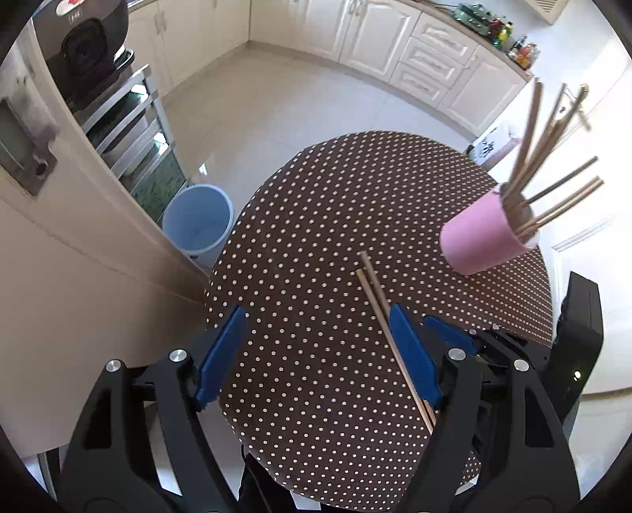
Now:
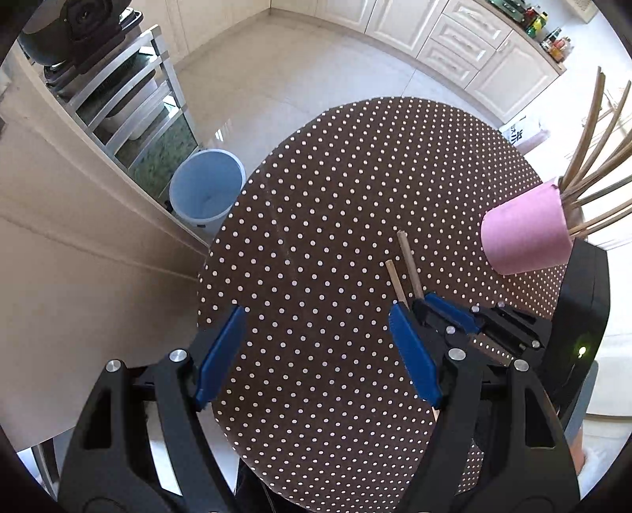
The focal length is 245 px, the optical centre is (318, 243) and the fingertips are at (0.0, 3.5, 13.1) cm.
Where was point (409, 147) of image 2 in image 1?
[372, 175]
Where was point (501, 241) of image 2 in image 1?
[456, 246]
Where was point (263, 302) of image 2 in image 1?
[259, 308]
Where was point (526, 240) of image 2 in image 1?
[477, 242]
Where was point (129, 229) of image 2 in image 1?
[137, 248]
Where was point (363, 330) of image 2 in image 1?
[342, 327]
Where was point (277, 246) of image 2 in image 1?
[267, 263]
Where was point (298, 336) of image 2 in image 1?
[289, 334]
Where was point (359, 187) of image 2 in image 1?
[330, 213]
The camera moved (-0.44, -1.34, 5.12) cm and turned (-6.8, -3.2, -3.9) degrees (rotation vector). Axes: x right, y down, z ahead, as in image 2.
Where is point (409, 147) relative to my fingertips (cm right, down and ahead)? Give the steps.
In image 1: (372, 175)
Lens distortion: too large to triangulate
Depth ~ 23.4 cm
Right of the camera ~ 9.7 cm
Down from the camera ~ -10.3 cm
From the fingertips = (right, down, depth) - fingertips = (9.7, -10.3, 23.4) - (0.0, 3.5, 13.1) = (9.7, -13.8, 10.3) cm
Between the fingers? no
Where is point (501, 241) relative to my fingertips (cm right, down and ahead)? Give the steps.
In image 1: (456, 246)
Lens distortion: too large to triangulate
Depth ~ 19.6 cm
Right of the camera ~ 18.4 cm
Down from the camera ~ -0.2 cm
From the fingertips = (right, down, depth) - fingertips = (18.4, -0.2, 19.6) - (0.0, 3.5, 13.1) = (18.4, -3.7, 6.5) cm
Between the fingers? no
